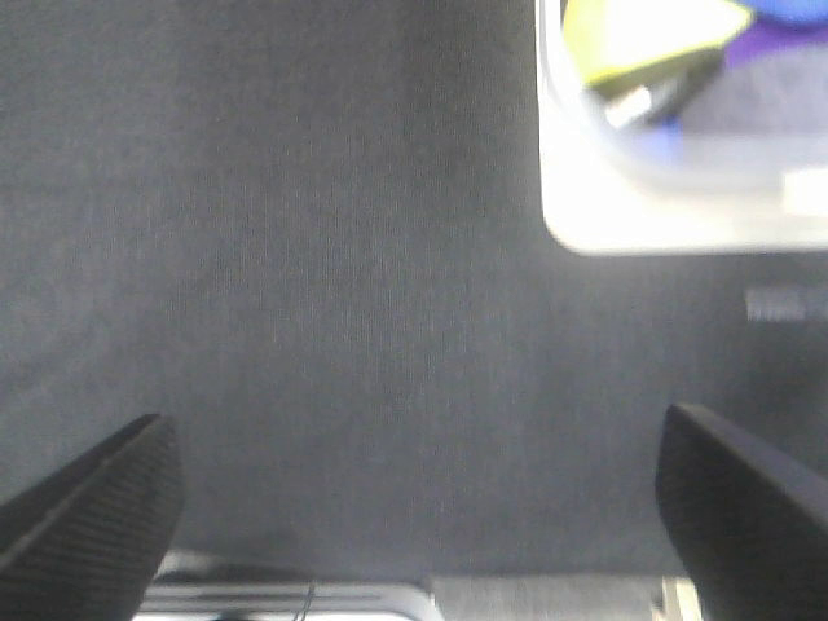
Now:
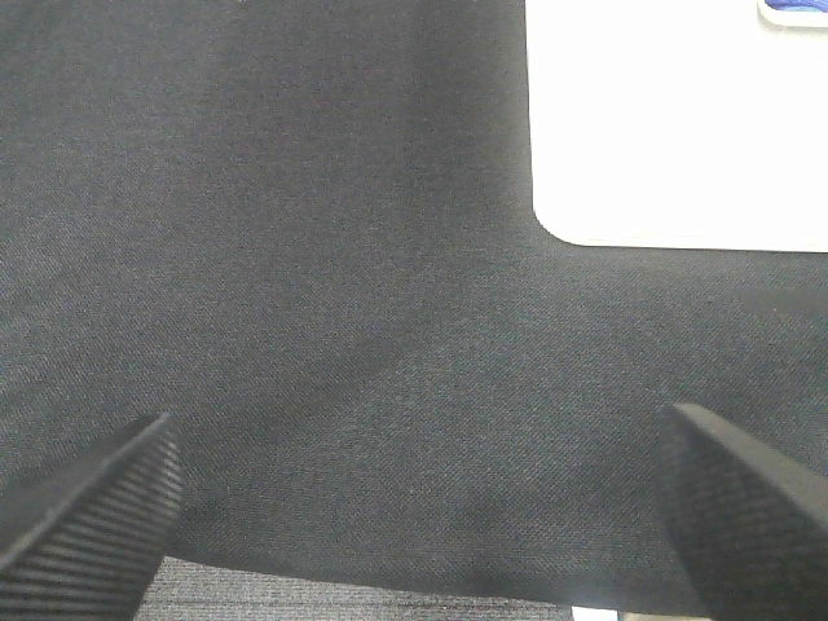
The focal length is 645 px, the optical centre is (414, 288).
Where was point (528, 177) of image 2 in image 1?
[537, 163]
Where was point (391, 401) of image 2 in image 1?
[418, 427]
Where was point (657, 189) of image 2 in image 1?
[673, 176]
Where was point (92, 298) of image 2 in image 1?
[131, 337]
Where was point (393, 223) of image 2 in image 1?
[402, 231]
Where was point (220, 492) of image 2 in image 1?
[285, 517]
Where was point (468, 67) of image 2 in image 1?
[468, 5]
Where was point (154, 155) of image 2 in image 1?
[147, 162]
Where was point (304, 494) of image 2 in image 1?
[354, 516]
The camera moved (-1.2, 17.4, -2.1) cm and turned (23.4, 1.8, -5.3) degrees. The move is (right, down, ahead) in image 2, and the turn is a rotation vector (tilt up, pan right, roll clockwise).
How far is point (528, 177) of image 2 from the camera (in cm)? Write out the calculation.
Same point in image 1: (537, 163)
Lens distortion: small
Without the rotation = (537, 163) rotated by (-23.4, -1.8, 5.3) degrees = (516, 441)
Disparity in y = 441 - 177 = 264 px
Pixels from centre = 441 - 288 = 153 px
Depth = (focal length * move down - pixels from centre * move ahead) / disparity = (645 * 17.4 - 153 * (-2.1)) / 264 = (11223 - (-321.3)) / 264 = 11544.3 / 264 = 43.7 cm
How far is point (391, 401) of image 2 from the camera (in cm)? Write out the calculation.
Same point in image 1: (418, 427)
Lens distortion: small
Without the rotation = (418, 427) rotated by (-23.4, -1.8, 5.3) degrees = (367, 748)
Disparity in y = 748 - 401 = 347 px
Pixels from centre = 748 - 288 = 460 px
Depth = (focal length * move down - pixels from centre * move ahead) / disparity = (645 * 17.4 - 460 * (-2.1)) / 347 = (11223 - (-966)) / 347 = 12189 / 347 = 35.1 cm
